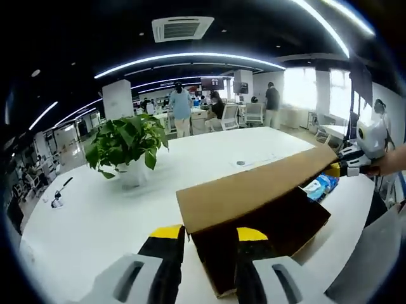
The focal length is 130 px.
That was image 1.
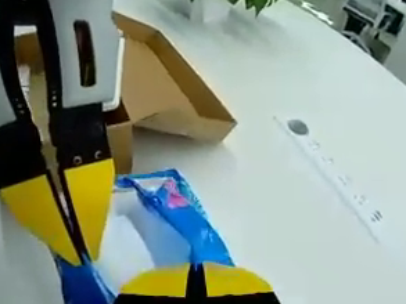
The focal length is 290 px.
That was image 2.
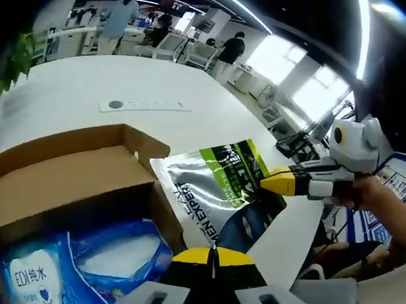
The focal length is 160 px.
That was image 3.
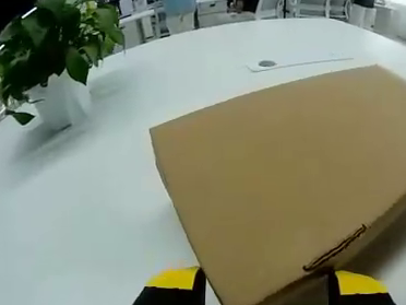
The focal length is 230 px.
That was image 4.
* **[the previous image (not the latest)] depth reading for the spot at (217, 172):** 168 mm
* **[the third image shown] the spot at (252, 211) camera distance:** 165 mm
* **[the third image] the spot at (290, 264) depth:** 248 mm
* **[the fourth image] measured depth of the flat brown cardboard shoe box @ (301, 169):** 118 mm
